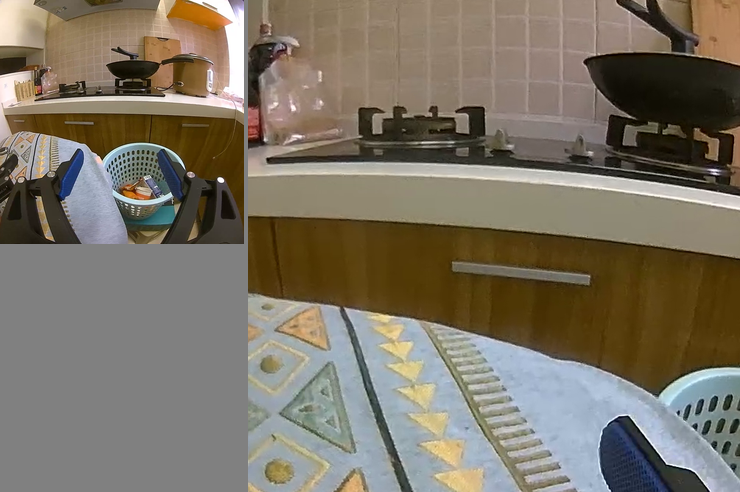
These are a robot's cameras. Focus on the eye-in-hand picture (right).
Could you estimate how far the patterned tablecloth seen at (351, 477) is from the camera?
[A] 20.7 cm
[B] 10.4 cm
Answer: A
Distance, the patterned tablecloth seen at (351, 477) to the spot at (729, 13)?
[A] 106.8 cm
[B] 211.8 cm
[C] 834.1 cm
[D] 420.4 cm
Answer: A
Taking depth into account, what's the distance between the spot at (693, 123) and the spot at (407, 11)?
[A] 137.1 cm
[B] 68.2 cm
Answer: B
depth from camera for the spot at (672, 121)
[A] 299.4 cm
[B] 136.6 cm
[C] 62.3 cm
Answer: C
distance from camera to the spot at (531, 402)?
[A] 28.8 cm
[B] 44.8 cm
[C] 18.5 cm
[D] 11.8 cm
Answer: A
